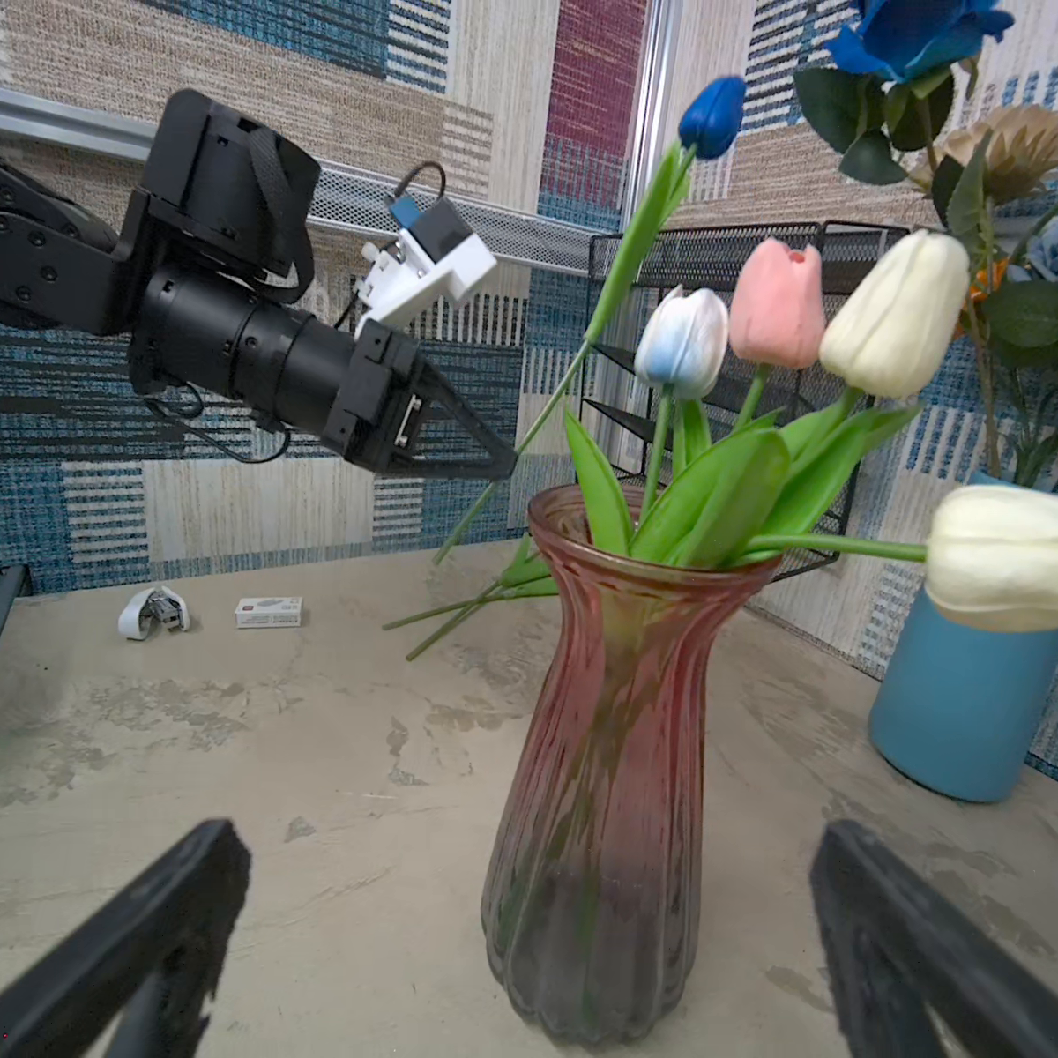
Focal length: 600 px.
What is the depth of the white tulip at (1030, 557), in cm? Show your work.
Physical span ≈ 3.4 cm
Opposite edges: (1030, 490), (1030, 630)
Apparent span = 630 − 490 = 140 px
Depth = focal length × physical span ÷ apparent span = 600 × 3.4 ÷ 140 = 14.6 cm
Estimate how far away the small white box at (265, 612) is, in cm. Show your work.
Physical span ≈ 5.8 cm
Opposite edges: (235, 613), (300, 611)
Apparent span = √((300 − 235)² + (613 − 611)²) = 65 px
Depth = focal length × physical span ÷ apparent span = 600 × 5.8 ÷ 65 = 53.5 cm
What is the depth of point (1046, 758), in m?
0.511
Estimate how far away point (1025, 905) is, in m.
0.358
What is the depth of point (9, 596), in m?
0.565
